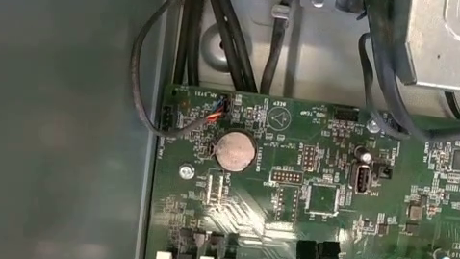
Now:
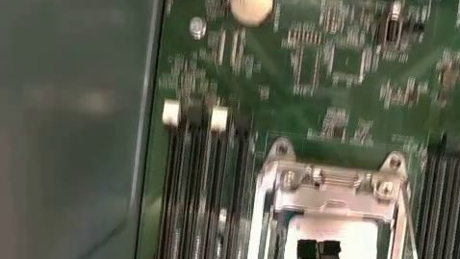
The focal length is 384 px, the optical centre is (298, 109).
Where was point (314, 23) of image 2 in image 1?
[292, 164]
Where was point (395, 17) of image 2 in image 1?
[365, 167]
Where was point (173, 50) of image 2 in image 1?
[165, 192]
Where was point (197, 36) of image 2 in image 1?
[186, 179]
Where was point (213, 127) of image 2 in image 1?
out of view
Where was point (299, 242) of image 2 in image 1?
out of view
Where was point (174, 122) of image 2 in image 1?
out of view
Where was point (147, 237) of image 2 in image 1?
out of view
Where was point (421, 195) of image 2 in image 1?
out of view
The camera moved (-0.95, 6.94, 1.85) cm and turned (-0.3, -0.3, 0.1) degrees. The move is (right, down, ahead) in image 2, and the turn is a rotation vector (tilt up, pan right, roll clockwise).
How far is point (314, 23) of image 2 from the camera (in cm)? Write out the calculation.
Same point in image 1: (292, 164)
Lens distortion: small
Without the rotation = (292, 164) rotated by (0.3, 0.3, -0.1) degrees = (294, 162)
Parallax in y = 162 - 23 = 139 px
Pixels from centre = 162 - 109 = 53 px
Depth = (focal length × move down - pixels from centre × move ahead) / parallax = (384 × 6.94 - 53 × 1.85) / 139 = (2664.96 - 98.05) / 139 = 2566.91 / 139 = 18.5 cm
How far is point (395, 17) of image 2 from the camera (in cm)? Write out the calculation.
Same point in image 1: (365, 167)
Lens distortion: small
Without the rotation = (365, 167) rotated by (0.3, 0.3, -0.1) degrees = (367, 165)
Parallax in y = 165 - 17 = 148 px
Pixels from centre = 165 - 109 = 56 px
Depth = (focal length × move down - pixels from centre × move ahead) / parallax = (384 × 6.94 - 56 × 1.85) / 148 = (2664.96 - 103.6) / 148 = 2561.36 / 148 = 17.3 cm
